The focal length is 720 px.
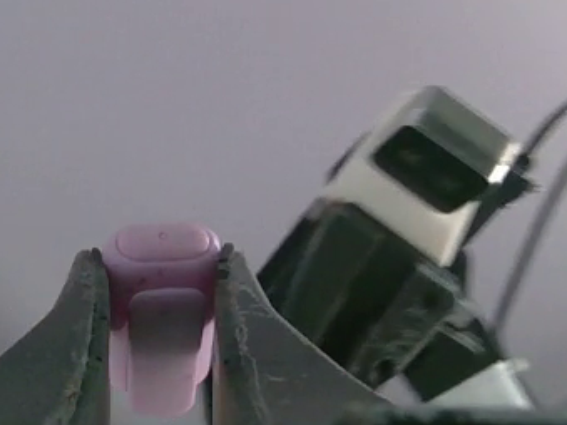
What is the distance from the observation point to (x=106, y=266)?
12.7cm

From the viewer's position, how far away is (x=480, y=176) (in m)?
0.279

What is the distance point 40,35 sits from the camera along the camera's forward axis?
2.476 ft

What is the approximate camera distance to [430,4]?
75.6cm

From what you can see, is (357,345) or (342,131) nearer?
(357,345)

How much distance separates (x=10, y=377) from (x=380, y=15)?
28.52 inches

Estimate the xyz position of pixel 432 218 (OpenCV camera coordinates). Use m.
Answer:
(0.059, 0.002, 0.308)

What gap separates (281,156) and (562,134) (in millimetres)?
290

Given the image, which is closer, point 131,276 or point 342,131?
point 131,276

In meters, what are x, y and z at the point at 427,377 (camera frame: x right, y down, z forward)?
(0.074, 0.087, 0.399)

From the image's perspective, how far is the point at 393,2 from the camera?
29.69 inches

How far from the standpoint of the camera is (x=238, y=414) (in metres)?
0.070

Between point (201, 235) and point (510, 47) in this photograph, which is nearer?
point (201, 235)

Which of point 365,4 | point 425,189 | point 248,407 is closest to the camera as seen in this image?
point 248,407

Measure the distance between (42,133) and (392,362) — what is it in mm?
601

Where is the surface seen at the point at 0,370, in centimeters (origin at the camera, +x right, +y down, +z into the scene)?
(-3.4, 1.9, 8.3)

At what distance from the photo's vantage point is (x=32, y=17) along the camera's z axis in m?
0.750

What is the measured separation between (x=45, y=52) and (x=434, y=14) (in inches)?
16.34

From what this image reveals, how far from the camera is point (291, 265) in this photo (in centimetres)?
30.2

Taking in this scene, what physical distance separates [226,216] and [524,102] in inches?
13.17

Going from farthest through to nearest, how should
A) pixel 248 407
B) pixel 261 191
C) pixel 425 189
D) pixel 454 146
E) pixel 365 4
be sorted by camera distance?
pixel 261 191
pixel 365 4
pixel 425 189
pixel 454 146
pixel 248 407

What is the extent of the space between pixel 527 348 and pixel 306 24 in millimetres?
435

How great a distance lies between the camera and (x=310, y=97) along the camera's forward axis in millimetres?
779
